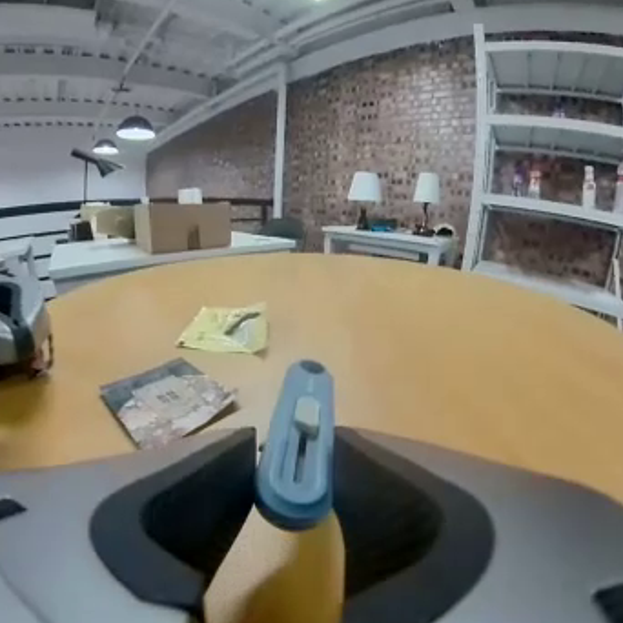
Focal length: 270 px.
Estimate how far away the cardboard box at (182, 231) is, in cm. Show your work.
True size ≈ 12.3 cm
Opposite edges: (182, 204), (182, 250)
Size in pixels = 250 − 204 = 46 px
Depth = focal length × true size / size in pixels = 270 × 12.3 / 46 = 72.2 cm
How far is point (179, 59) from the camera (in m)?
2.86
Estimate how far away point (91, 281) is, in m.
0.60
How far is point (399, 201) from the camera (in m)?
2.13
